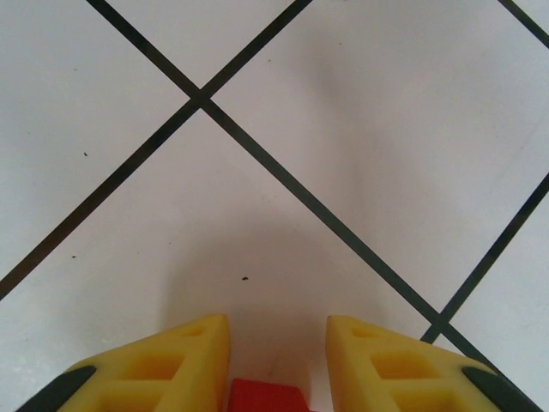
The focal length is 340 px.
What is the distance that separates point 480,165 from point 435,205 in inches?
0.84

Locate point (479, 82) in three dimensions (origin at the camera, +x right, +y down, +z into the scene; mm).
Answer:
(69, -42, 113)

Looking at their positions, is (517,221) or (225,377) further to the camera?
(517,221)

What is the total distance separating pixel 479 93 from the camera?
0.112 m

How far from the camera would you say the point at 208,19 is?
10.4 cm

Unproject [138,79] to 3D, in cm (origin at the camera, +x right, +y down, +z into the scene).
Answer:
(-4.0, -3.8, 10.0)

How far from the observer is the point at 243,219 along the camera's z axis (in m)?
0.099

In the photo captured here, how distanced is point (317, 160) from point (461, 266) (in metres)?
0.056

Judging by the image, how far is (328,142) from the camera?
10.5 cm

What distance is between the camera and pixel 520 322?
0.346 ft

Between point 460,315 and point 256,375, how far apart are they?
6.4cm

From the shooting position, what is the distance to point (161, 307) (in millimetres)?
94

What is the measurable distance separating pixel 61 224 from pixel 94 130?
0.028 meters

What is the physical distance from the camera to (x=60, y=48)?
3.87 inches

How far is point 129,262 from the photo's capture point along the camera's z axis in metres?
0.094

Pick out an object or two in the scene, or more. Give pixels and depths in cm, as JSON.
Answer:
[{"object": "white tiled table", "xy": [129, 129], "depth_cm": 9.8}, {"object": "red brick", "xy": [262, 397], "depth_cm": 8.6}]
